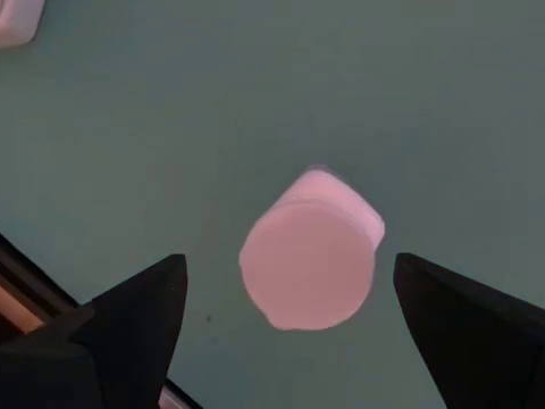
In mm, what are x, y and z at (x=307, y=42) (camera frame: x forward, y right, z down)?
(178, 17, -78)

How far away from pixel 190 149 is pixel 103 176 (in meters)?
0.052

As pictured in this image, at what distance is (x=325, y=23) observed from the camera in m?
0.176

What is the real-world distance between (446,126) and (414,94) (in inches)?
0.84

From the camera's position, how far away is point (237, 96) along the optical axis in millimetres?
185

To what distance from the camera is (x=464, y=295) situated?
77 mm

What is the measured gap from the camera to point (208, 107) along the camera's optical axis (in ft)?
0.616

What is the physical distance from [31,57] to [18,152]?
0.174 ft

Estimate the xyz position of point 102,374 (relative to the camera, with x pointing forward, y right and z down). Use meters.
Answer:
(0.060, -0.029, 0.029)

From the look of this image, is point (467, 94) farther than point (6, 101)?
No

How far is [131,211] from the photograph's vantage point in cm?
20.0

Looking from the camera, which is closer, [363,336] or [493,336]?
[493,336]

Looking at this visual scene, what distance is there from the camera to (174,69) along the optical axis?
0.187m

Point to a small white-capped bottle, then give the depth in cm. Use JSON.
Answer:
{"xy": [309, 264], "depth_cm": 11.5}

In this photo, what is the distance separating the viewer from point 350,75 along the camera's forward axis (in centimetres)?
17.8

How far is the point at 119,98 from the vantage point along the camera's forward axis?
19.2 cm

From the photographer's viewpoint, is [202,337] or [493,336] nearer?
[493,336]
